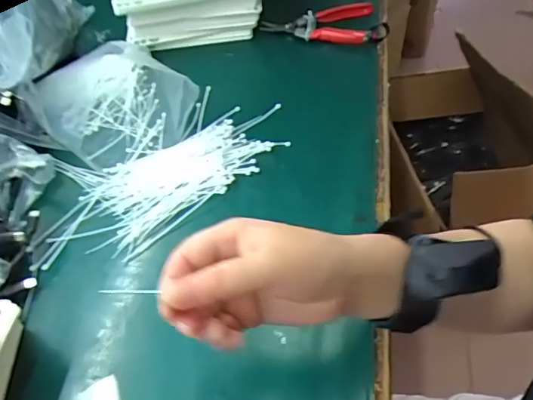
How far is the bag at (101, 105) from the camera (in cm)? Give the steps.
Edge pixels: (59, 143), (187, 76)
Physical size ≈ 16.8 cm
Apparent size = √((187 - 59)² + (143 - 76)²) = 144 px
Focal length ≈ 470 px
Distance = focal length · physical size / apparent size = 470 · 16.8 / 144 = 54.8 cm
